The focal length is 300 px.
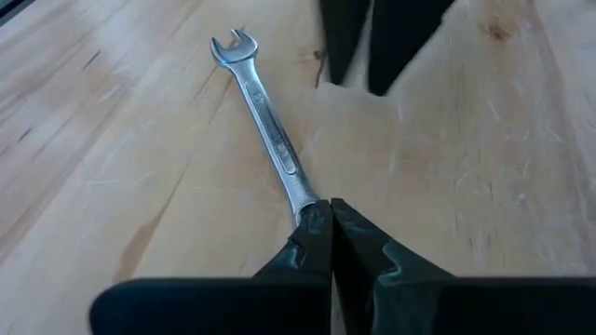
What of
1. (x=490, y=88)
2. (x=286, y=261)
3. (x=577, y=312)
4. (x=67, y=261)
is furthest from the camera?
(x=490, y=88)

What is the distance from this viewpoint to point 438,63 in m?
0.154

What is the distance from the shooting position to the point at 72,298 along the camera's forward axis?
0.296 ft

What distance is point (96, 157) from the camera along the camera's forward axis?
0.376ft

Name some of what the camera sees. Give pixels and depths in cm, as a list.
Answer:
- wrench (271,131): 12.3 cm

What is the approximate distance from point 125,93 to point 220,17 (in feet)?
0.217

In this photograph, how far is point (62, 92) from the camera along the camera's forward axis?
0.428 ft

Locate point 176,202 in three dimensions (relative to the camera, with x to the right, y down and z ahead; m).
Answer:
(-0.042, 0.013, 0.107)

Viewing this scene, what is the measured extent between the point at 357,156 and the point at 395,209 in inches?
0.99

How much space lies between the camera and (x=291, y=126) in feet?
0.417

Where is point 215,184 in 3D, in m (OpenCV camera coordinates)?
(-0.029, 0.007, 0.111)

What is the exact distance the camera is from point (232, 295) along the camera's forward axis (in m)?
0.035

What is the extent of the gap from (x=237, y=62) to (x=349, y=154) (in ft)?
0.221

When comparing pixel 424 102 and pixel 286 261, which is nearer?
pixel 286 261

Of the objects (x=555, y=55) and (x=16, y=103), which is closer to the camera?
(x=16, y=103)

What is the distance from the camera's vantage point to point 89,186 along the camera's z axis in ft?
0.356

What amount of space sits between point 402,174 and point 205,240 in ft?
0.251

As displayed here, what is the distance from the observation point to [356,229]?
0.270 ft
